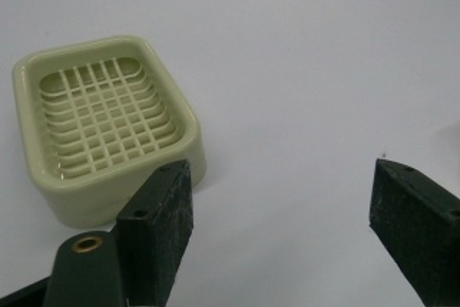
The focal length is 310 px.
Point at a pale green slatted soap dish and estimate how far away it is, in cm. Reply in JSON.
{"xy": [109, 124], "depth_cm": 18.7}
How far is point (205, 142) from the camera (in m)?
0.204
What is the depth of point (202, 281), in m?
0.148
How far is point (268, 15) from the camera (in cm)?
31.9
